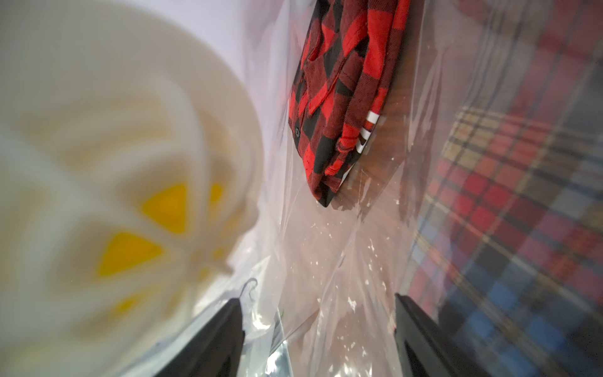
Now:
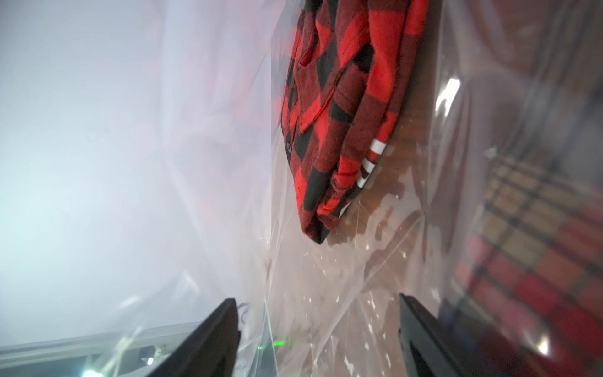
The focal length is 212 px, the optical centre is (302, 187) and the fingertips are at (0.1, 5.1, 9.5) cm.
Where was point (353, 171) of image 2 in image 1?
[353, 136]
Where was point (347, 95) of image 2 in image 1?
[349, 74]
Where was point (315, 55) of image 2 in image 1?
[321, 52]
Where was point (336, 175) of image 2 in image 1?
[341, 138]
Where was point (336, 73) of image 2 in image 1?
[340, 61]
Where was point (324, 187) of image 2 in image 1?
[331, 152]
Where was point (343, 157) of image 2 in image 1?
[346, 123]
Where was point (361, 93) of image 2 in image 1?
[359, 72]
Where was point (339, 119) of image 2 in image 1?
[343, 94]
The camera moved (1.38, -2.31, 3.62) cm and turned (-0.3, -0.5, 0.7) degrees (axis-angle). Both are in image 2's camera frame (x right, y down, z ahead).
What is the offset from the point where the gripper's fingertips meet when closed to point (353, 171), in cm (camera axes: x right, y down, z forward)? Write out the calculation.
Match in image 1: (353, 136)
Lens distortion: small, but non-square pixels can throw off triangulation
Depth ≈ 14.3 cm
Right of the camera = (x - centre x) · depth / focal length = (353 - 302) · 14.3 / 212 = 3.4 cm
Down from the camera = (y - centre y) · depth / focal length = (171 - 187) · 14.3 / 212 = -1.1 cm
From the fingertips = (right, down, depth) - fingertips = (3.4, -1.1, 14.3) - (0.1, 5.1, 9.5) = (3.3, -6.2, 4.8) cm
Would closing now pinch that exact spot? no
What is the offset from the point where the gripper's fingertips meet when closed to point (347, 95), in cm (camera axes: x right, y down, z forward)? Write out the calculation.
Match in image 1: (349, 74)
Lens distortion: small, but non-square pixels can throw off triangulation
Depth ≈ 12.8 cm
Right of the camera ≈ 2.7 cm
Down from the camera ≈ -5.2 cm
From the fingertips = (right, down, depth) - fingertips = (2.7, -5.2, 12.8) - (0.1, 5.1, 9.5) = (2.6, -10.3, 3.3) cm
Would closing now pinch that exact spot? no
